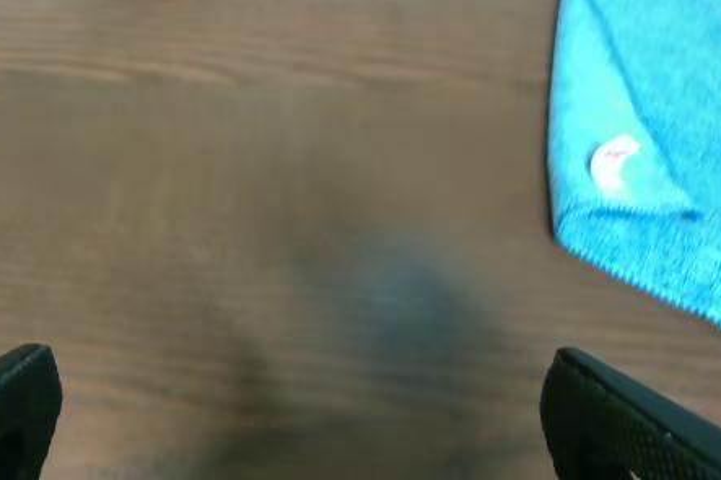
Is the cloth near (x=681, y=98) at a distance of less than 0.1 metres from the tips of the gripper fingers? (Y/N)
N
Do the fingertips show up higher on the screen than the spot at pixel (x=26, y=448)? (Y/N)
Y
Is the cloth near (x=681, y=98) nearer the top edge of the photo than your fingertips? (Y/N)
Y
